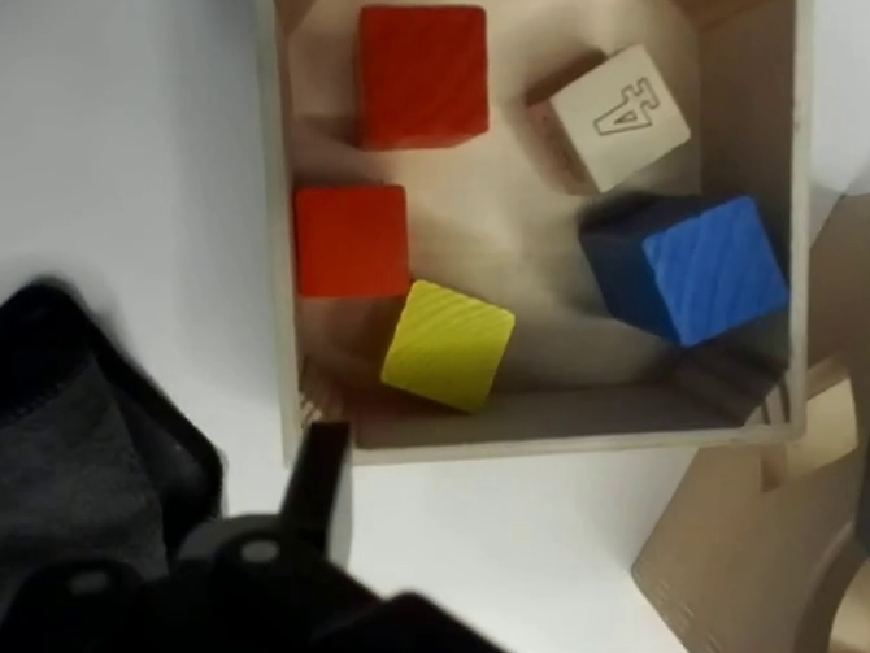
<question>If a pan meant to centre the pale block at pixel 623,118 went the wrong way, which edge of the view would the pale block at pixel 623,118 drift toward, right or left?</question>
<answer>right</answer>
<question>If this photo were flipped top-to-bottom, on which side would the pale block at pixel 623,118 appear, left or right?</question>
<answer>right</answer>
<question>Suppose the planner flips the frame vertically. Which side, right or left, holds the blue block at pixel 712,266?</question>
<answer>right</answer>
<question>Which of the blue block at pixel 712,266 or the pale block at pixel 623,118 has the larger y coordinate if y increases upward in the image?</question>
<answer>the pale block</answer>
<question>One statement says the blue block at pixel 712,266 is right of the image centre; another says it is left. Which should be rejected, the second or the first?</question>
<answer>the second</answer>
